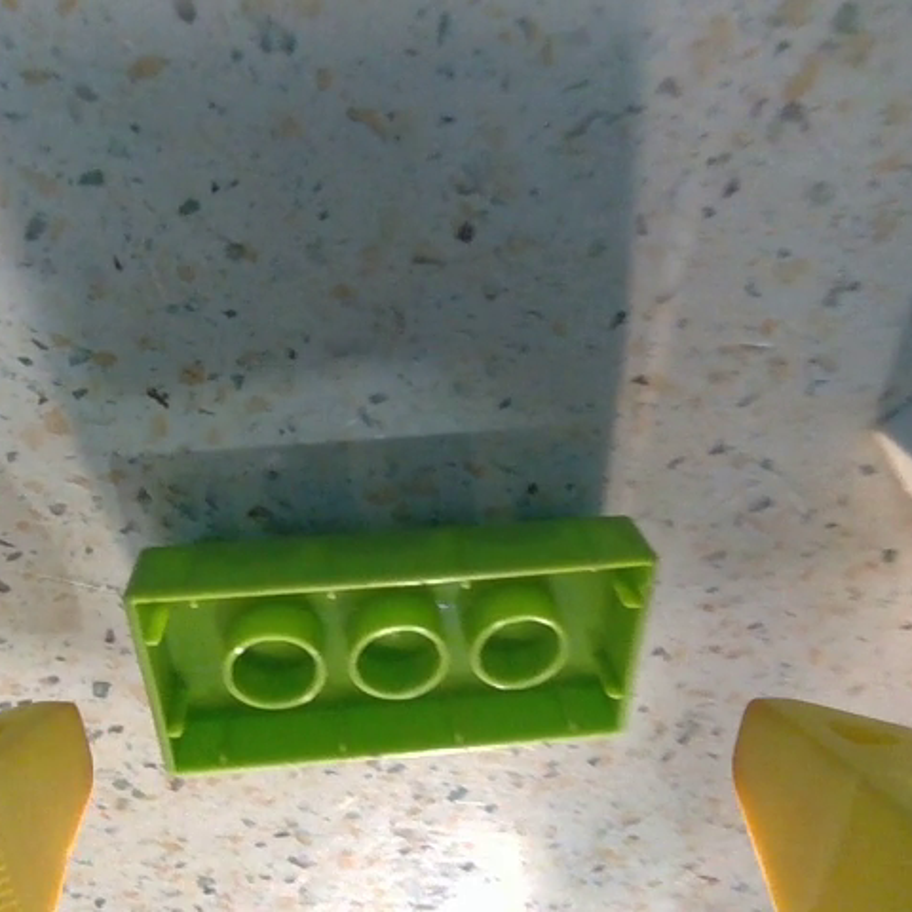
Longest visible extent of the lime green lego located at (394, 643) (cm)? Return JSON.
Answer: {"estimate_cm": 6.2}
Give the depth of the lime green lego located at (394, 643) relative to the camera. (Unit: cm) Return JSON.
Answer: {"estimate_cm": 9.7}
